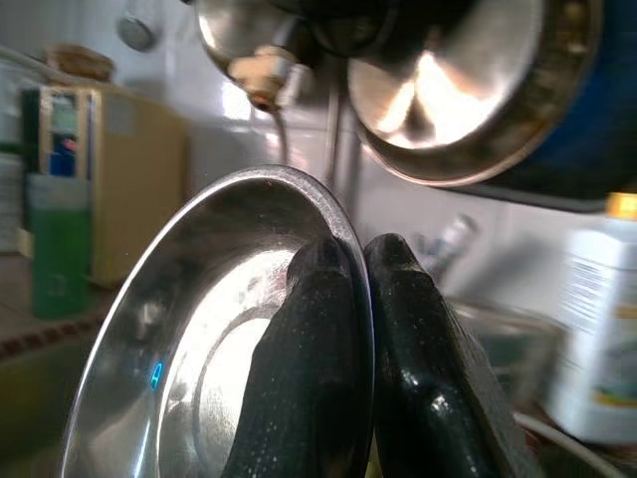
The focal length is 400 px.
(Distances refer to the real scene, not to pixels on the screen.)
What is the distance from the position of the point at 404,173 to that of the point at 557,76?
7.11 inches

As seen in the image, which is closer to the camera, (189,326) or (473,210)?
(189,326)

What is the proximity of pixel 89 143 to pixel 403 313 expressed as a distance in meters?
0.58

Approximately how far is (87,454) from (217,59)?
45.7 centimetres

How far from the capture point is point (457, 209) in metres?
0.48

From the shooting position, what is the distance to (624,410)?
347 mm

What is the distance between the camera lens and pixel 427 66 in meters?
0.41

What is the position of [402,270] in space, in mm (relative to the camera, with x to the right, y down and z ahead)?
(17, 7, 79)

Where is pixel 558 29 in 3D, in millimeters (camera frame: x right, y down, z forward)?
(208, -176, 346)

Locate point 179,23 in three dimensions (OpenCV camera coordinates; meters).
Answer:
(-0.238, -0.359, 0.687)

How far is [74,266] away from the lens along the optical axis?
481 mm

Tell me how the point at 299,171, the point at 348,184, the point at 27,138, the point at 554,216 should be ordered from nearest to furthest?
the point at 299,171 → the point at 554,216 → the point at 348,184 → the point at 27,138

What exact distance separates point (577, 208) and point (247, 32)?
1.373 ft

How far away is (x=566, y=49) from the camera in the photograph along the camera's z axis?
0.35m

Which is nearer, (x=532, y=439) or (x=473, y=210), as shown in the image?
(x=532, y=439)

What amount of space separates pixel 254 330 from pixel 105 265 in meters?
0.47

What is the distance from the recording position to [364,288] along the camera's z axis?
0.08 m

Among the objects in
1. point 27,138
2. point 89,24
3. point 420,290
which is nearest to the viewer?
point 420,290

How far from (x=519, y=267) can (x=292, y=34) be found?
353 millimetres

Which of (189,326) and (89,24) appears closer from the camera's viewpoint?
(189,326)

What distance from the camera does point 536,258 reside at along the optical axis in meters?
0.45

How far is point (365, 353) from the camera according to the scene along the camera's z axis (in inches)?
2.81

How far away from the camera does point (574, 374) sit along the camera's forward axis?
1.181ft
